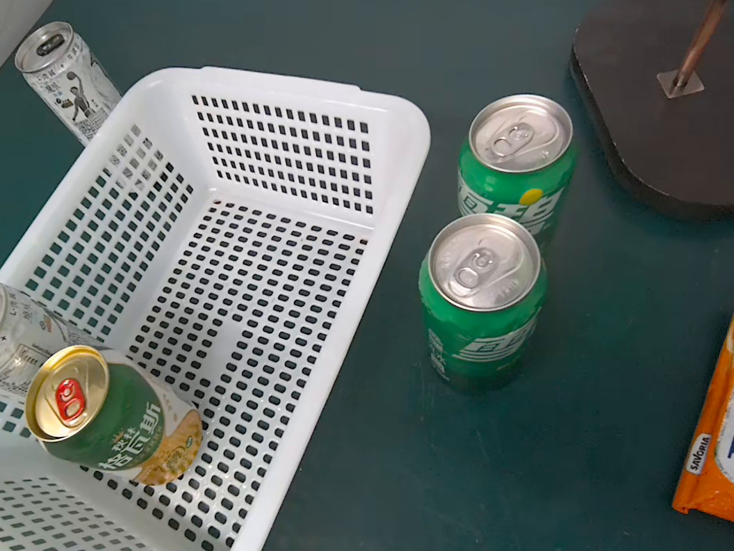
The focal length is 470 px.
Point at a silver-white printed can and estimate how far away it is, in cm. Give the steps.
Pixel: (53, 58)
Edges: (44, 101), (94, 57)
Span in pixels = √((94 − 44)² + (101 − 57)²) = 67 px
Actual span ≈ 5.5 cm
Distance = focal length × actual span ÷ span in pixels = 470 × 5.5 ÷ 67 = 38.6 cm
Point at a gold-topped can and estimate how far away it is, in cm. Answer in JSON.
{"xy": [109, 421], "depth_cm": 26.5}
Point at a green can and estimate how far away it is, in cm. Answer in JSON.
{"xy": [484, 275], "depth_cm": 24.7}
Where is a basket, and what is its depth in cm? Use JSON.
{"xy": [206, 241], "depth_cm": 45.2}
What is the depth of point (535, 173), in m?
0.263
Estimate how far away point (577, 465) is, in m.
0.298
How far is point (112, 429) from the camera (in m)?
0.269
